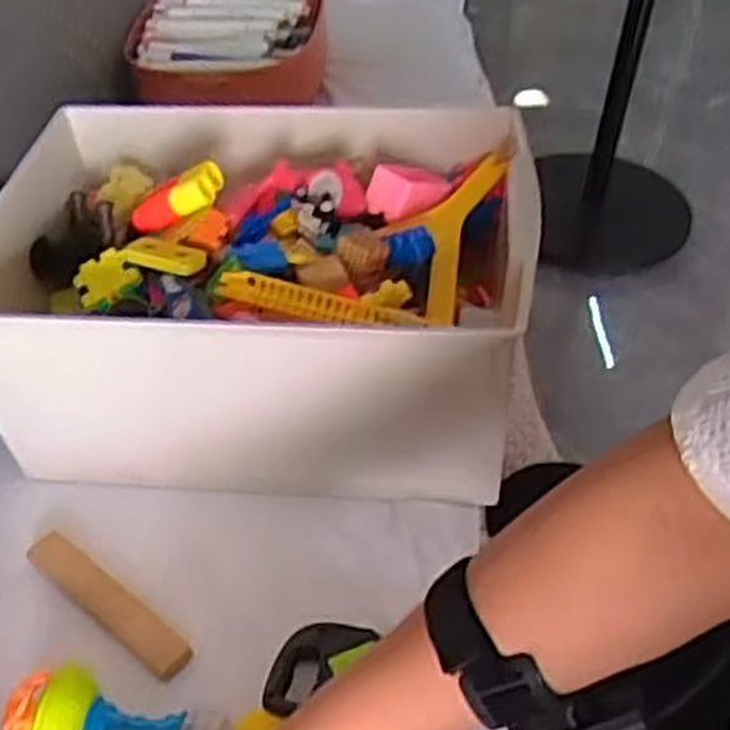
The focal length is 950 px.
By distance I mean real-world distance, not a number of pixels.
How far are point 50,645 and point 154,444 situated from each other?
15.7 cm

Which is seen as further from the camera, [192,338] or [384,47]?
[384,47]

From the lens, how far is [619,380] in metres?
1.469

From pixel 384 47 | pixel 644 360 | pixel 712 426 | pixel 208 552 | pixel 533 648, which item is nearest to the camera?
pixel 712 426

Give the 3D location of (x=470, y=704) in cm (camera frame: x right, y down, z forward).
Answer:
(4.6, 14.7, 41.0)

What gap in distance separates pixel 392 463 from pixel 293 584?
111mm

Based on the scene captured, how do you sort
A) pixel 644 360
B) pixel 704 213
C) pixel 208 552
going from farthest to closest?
pixel 704 213
pixel 644 360
pixel 208 552

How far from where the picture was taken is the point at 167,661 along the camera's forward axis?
612mm

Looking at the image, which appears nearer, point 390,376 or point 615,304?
point 390,376

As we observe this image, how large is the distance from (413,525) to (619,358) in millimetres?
877

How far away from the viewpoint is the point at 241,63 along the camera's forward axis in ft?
3.540

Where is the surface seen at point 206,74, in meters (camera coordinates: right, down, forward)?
(-0.181, -0.330, 1.073)

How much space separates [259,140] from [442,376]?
323 mm

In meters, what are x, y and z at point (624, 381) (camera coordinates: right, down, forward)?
(0.397, 0.026, 1.469)

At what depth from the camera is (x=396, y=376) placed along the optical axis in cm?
61.8

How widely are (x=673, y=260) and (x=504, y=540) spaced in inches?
52.49

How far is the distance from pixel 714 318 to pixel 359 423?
1.074 meters

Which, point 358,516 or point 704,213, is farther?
point 704,213

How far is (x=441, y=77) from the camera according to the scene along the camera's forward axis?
1.289m

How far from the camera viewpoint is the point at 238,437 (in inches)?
27.00

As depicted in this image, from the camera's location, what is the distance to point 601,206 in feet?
5.295

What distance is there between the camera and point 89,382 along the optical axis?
0.653m

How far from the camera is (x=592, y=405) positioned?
57.20 inches
